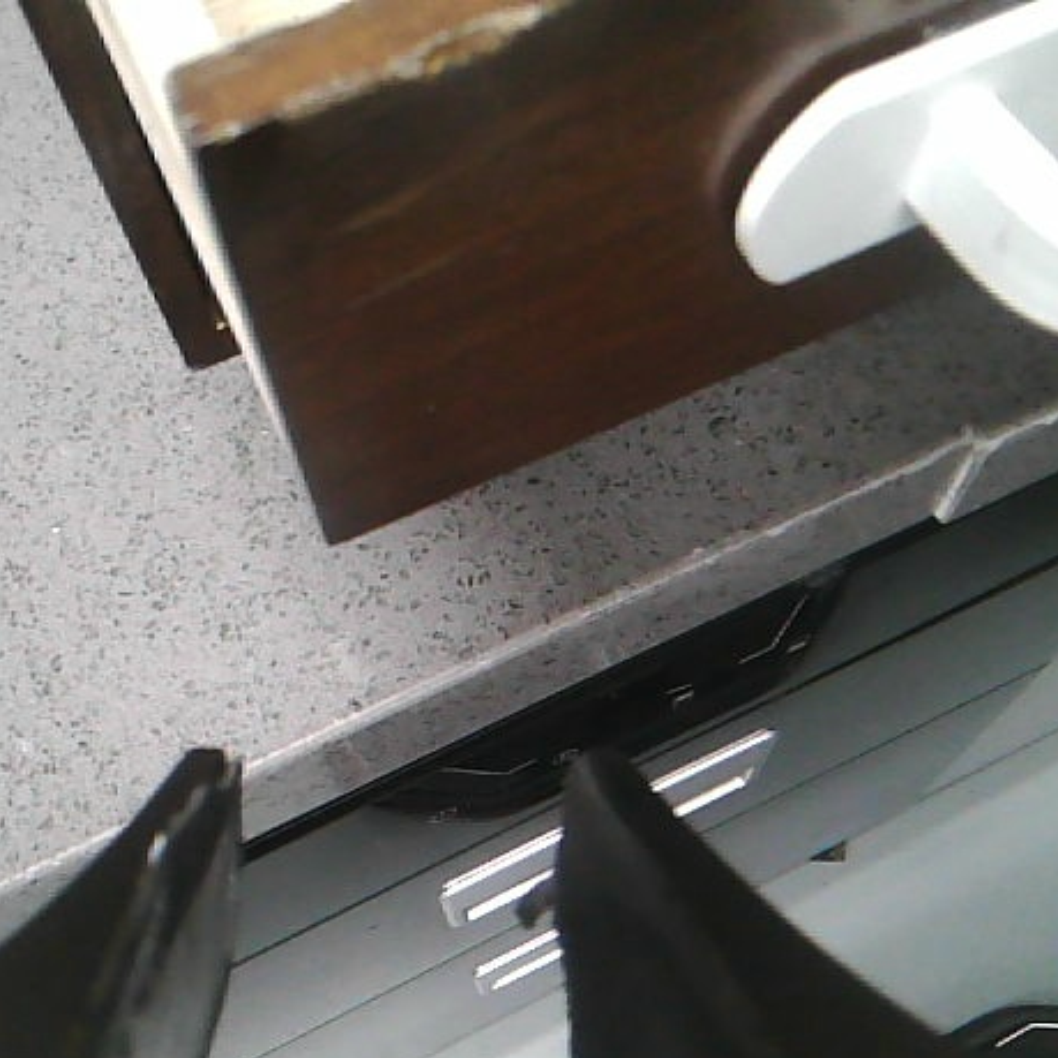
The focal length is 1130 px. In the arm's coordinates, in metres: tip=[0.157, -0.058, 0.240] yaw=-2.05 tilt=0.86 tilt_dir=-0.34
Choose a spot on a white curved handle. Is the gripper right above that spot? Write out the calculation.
White curved handle: pixel (955, 164)
Going straight down, the gripper lands at: (478, 974)
Error right in the picture ≈ 0.059 m
Error up in the picture ≈ 0.060 m
Picture right, in the arm's axes = (cos(yaw), sin(yaw)) = (cos(-2.05), sin(-2.05)) = (-0.461, -0.887)
Picture up, in the arm's axes = (-sin(yaw), cos(yaw)) = (0.887, -0.461)
Move = error right * picture right + error up * picture up = 0.059 * (-0.461, -0.887) + 0.060 * (0.887, -0.461) = (0.026, -0.080) m
Target = tip + move = (0.157, -0.058) + (0.026, -0.080) = (0.183, -0.138) m
Length of the move = sqrt(0.026^2 + (-0.080)^2) = 0.084 m
Lined up (within 0.02 m)? 0.084 >= 0.02, so no
